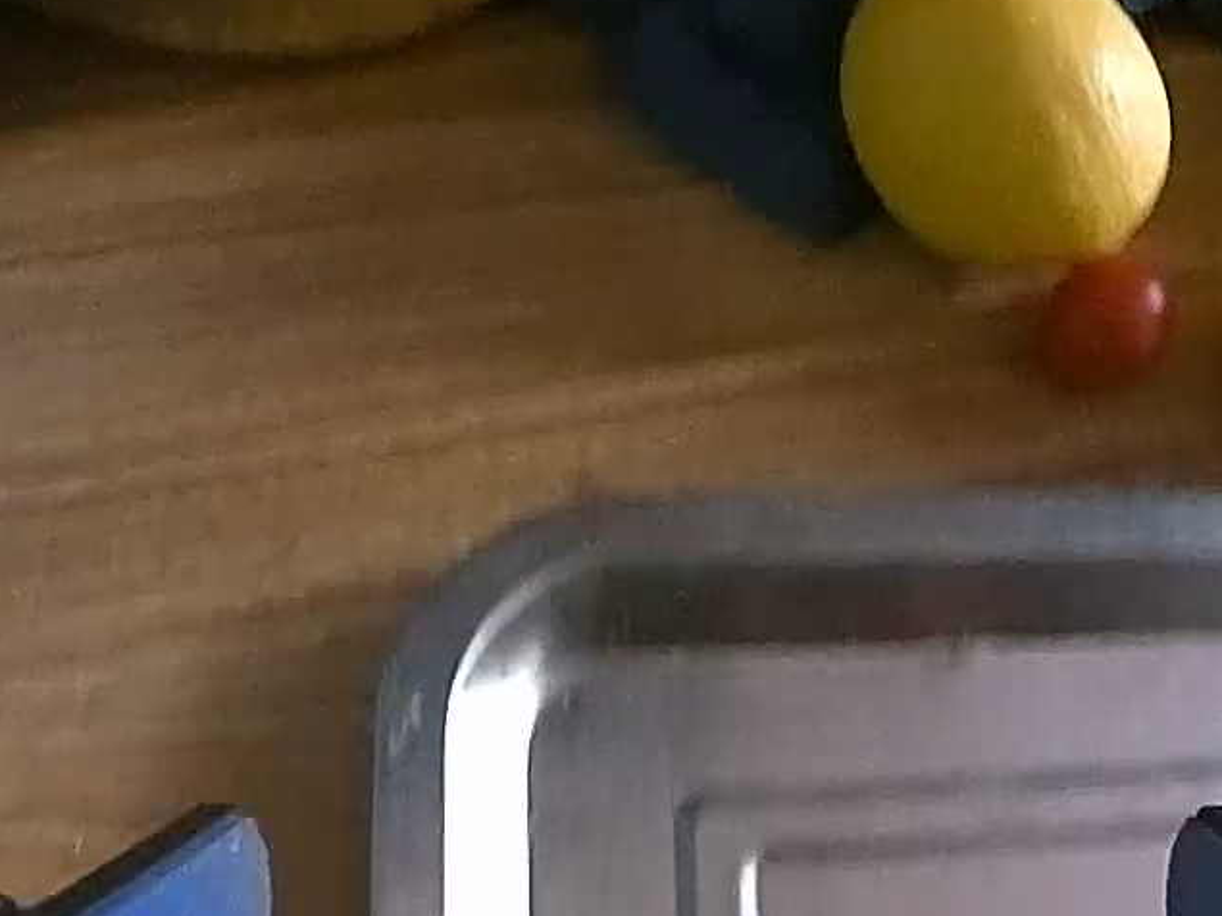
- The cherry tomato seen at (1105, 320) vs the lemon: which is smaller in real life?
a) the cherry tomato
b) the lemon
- a
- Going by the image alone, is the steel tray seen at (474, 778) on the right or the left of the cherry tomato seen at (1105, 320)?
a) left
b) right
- a
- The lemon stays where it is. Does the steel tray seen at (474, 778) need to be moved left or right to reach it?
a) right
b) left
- a
